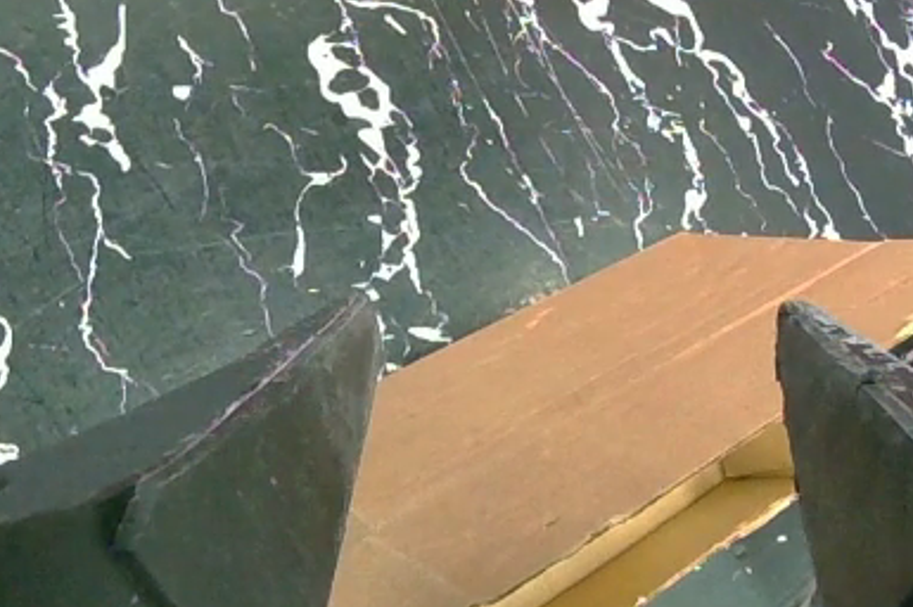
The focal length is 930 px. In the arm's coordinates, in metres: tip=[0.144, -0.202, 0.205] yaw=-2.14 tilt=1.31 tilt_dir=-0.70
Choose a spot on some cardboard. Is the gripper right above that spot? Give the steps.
Cardboard: pixel (541, 442)
Where the gripper would land: (313, 463)
Error right in the image ≈ 0.029 m
Error up in the image ≈ -0.006 m (as if seen from straight overhead; perspective puts the point's pixel above the landing spot)
Image right, in the arm's axes = (cos(yaw), sin(yaw)) = (cos(-2.14), sin(-2.14)) = (-0.539, -0.842)
Image up, in the arm's axes = (-sin(yaw), cos(yaw)) = (0.842, -0.539)
Move = error right × image right + error up × image up = 0.029 × (-0.539, -0.842) + (-0.006) × (0.842, -0.539) = (-0.021, -0.021) m
New position = tip + move = (0.144, -0.202) + (-0.021, -0.021) = (0.123, -0.223) m
Length of the move = √((-0.021)² + (-0.021)²) = 0.030 m
Lined up (within 0.02 m)? 0.030 ≥ 0.02, so no
